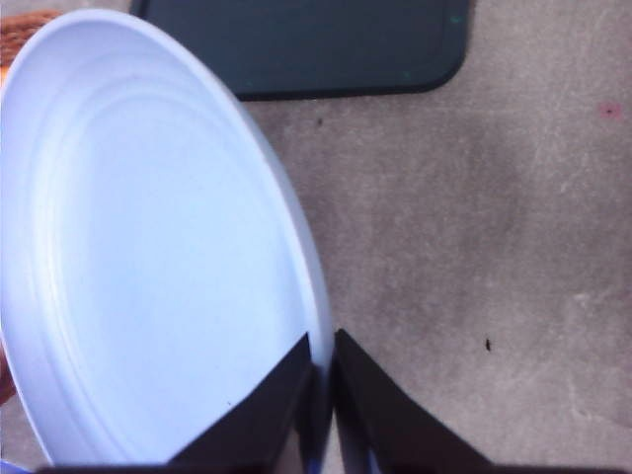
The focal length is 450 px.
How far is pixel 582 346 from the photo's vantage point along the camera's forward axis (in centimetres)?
20.9

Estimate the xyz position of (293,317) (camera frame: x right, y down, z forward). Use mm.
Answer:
(-9, 24, 130)

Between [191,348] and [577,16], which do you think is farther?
[577,16]

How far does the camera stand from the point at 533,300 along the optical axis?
0.721 feet

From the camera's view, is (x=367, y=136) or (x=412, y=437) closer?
(x=412, y=437)

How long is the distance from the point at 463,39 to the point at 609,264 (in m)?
0.14

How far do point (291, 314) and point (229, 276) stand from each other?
3.0cm

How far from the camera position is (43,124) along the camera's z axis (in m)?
0.19

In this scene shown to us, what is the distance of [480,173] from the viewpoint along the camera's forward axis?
24.2 centimetres

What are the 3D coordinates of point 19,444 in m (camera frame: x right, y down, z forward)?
(-0.219, 0.150, 0.318)

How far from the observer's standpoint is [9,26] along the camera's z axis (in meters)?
0.33

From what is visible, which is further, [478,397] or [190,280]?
[478,397]

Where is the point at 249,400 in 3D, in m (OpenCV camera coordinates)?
(-0.014, 0.031, 0.083)

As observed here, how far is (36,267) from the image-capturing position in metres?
0.22

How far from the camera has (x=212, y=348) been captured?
0.16m

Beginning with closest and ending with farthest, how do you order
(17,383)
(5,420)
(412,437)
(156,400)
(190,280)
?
(412,437), (190,280), (156,400), (17,383), (5,420)

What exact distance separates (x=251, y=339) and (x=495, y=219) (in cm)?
14.9

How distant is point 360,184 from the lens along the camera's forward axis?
0.27 metres

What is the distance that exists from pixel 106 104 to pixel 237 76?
0.517 feet

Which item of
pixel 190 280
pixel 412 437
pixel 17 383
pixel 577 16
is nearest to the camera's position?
pixel 412 437

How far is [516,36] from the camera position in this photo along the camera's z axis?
0.820 ft

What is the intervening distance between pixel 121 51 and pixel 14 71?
55 millimetres

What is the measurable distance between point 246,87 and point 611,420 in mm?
279
